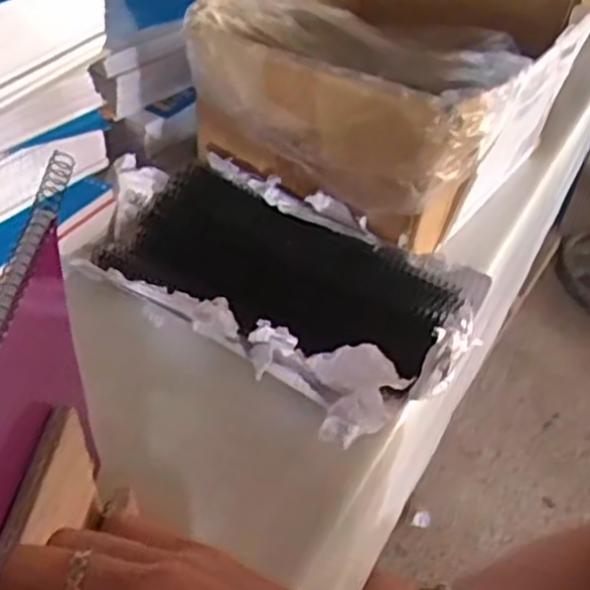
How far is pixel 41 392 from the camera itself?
0.379 metres

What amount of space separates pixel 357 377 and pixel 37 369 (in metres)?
0.209

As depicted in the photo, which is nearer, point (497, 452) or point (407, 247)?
point (407, 247)

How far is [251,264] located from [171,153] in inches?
6.49

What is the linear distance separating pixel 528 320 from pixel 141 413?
1.251 metres

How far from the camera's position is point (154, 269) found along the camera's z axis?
61.5 cm

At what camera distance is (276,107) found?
58.7 cm

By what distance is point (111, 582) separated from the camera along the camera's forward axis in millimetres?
237

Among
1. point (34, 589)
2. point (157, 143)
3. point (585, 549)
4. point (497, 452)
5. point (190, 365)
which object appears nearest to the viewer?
point (34, 589)

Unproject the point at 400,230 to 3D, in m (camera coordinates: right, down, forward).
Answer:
(0.084, -0.052, 0.602)

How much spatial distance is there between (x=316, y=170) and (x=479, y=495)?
3.097 feet

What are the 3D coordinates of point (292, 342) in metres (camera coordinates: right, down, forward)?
(-0.002, 0.033, 0.515)

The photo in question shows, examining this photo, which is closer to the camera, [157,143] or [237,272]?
[237,272]

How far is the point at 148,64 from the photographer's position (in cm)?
66.1

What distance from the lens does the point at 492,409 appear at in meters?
1.491

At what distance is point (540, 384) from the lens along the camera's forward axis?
60.28 inches

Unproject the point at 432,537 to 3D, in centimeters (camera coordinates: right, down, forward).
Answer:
(23.7, 41.8, 130.3)

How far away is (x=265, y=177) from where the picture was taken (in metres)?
0.646

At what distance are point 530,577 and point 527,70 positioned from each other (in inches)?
14.59

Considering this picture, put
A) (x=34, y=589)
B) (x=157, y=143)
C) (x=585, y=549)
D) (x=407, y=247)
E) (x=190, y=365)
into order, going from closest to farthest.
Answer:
(x=34, y=589) → (x=585, y=549) → (x=190, y=365) → (x=407, y=247) → (x=157, y=143)

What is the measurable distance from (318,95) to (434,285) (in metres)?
0.173

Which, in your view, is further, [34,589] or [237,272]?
[237,272]

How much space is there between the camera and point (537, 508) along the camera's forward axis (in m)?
1.343
